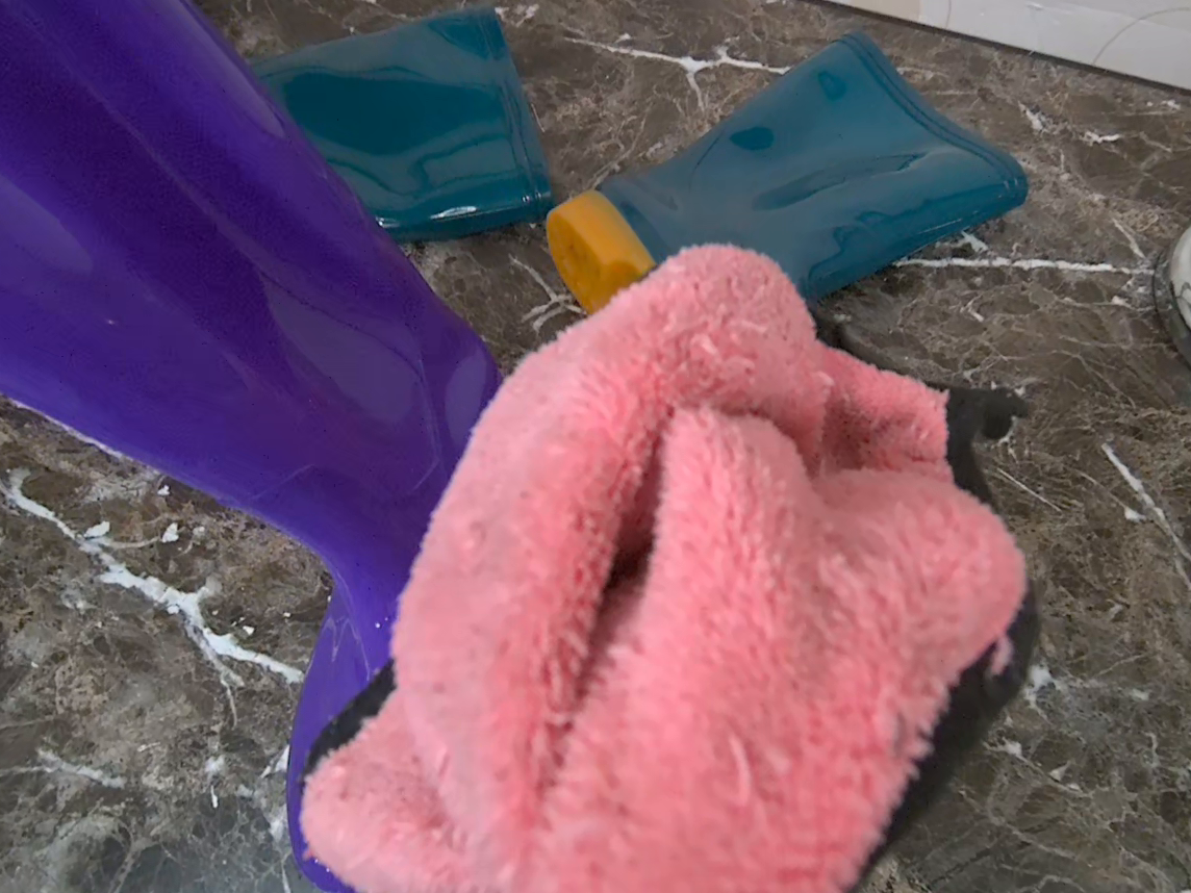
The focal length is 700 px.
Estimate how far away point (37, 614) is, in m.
0.358
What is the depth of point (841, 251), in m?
0.413
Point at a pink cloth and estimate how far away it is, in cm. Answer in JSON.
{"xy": [668, 626], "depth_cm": 6.7}
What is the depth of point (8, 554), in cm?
36.9
